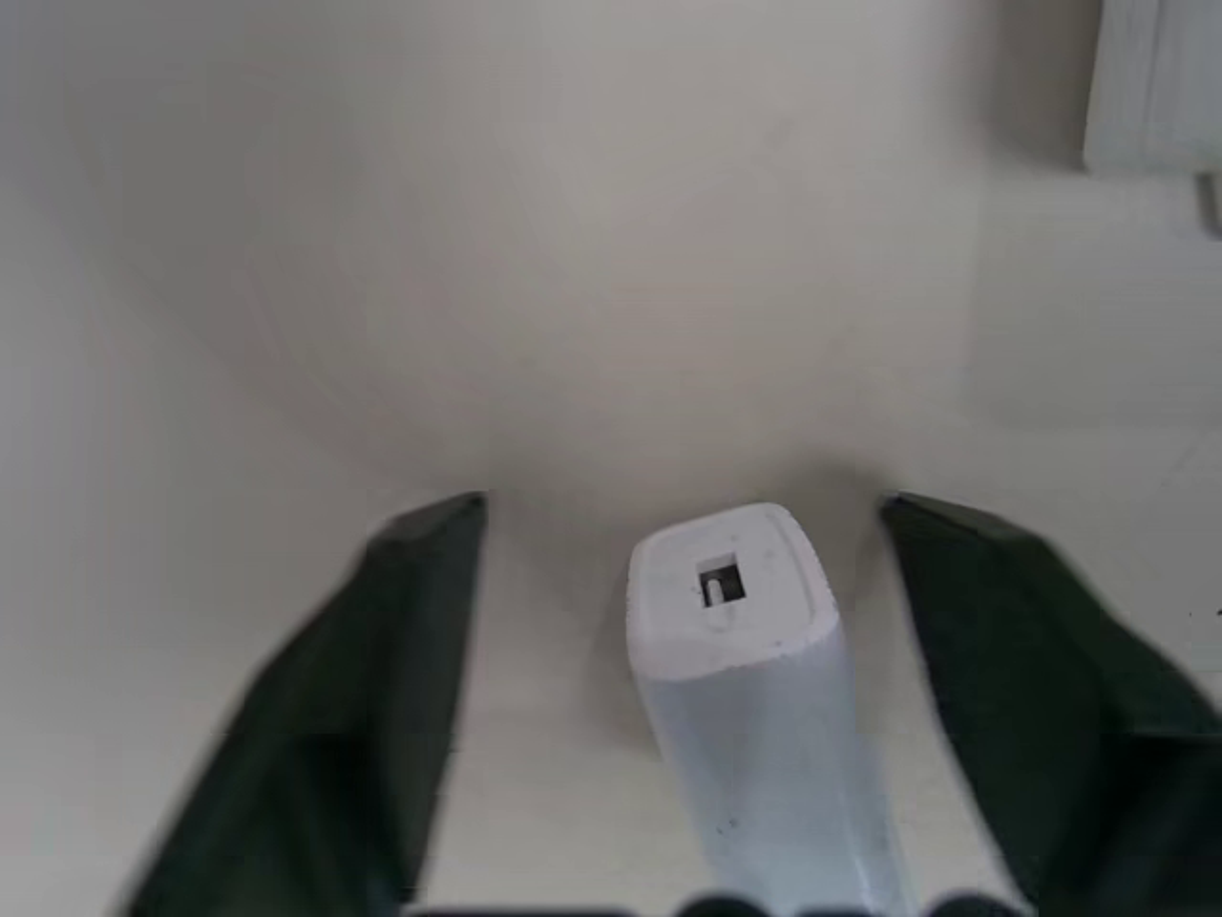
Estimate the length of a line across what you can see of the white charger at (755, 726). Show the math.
Physical size ≈ 2.3 cm
Endpoints: (660, 750), (853, 703)
Size in the image = √((853 - 660)² + (750 - 703)²) = 199 px
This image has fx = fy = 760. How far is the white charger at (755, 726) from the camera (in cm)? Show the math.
Distance = focal length × physical size / size in the image = 760 × 2.3 / 199 = 8.8 cm
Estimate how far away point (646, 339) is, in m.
0.09
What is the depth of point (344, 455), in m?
0.10
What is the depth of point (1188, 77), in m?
0.07
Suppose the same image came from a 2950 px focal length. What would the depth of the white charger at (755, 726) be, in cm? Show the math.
Distance = focal length × physical size / size in the image = 2950 × 2.3 / 199 = 34.1 cm
